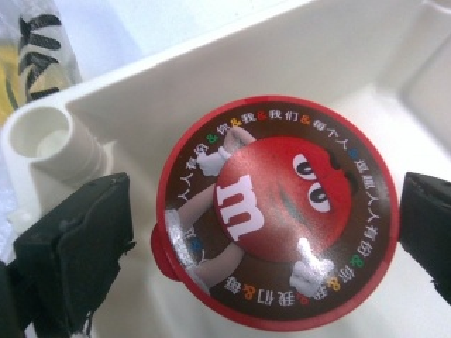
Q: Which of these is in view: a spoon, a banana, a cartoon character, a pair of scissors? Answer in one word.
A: Cartoon
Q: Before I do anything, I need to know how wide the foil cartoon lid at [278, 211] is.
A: 6.3 centimeters
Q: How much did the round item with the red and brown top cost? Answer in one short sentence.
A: The photo doesn't show what it cost, so I can't tell.
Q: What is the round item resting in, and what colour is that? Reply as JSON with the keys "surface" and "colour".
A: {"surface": "plastic tray or bin", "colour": "white"}
